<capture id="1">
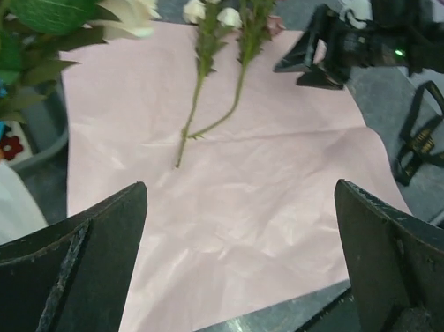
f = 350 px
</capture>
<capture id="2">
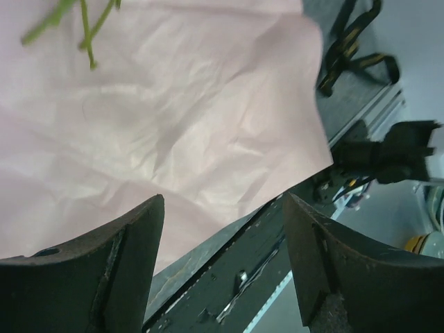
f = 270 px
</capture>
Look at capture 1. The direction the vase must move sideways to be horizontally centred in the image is right.
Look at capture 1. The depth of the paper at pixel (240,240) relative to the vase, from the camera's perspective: farther.
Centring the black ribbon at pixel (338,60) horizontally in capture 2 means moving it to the left.
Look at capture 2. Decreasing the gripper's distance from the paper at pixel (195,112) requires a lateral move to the left.
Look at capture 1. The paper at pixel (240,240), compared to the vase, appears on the right side in the image.
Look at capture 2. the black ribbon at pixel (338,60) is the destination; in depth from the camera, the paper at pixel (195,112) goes farther
